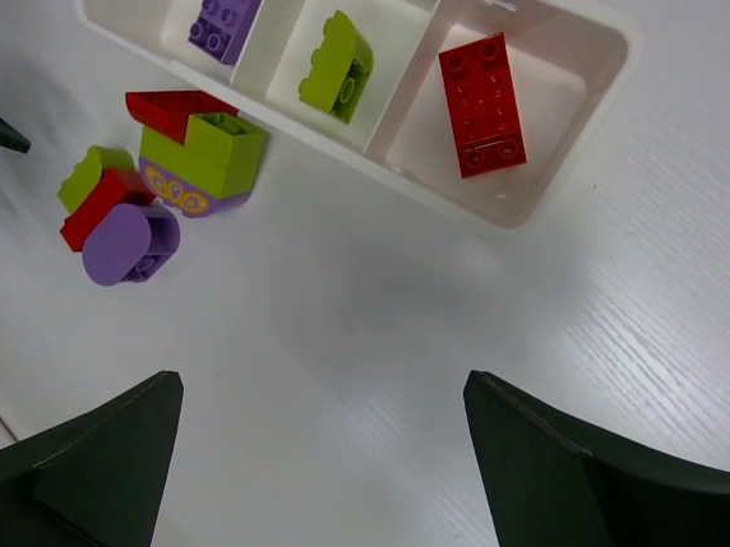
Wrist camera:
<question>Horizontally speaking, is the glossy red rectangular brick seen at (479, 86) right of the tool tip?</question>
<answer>Yes.</answer>
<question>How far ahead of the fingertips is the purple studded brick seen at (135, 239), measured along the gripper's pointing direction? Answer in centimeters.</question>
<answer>Around 17 centimeters forward.</answer>
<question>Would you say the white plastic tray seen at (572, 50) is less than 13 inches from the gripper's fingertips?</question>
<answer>Yes.</answer>
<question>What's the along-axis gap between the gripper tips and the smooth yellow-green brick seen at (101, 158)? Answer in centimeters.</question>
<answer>Close to 21 centimeters.</answer>
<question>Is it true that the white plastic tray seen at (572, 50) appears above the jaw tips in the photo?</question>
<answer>Yes.</answer>
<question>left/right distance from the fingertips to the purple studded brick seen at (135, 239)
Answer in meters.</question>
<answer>Around 0.12 meters left.</answer>
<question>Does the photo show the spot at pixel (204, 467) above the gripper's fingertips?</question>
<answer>No.</answer>
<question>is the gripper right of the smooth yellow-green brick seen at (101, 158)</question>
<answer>Yes.</answer>
